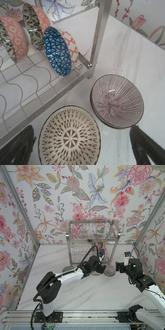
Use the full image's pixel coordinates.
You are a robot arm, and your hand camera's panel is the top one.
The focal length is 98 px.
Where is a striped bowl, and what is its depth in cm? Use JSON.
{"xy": [117, 102], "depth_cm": 25.4}
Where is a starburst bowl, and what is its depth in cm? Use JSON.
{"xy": [69, 137], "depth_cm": 22.1}
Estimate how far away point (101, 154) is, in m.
0.220
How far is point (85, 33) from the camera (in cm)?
42.8
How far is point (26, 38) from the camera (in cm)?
26.9
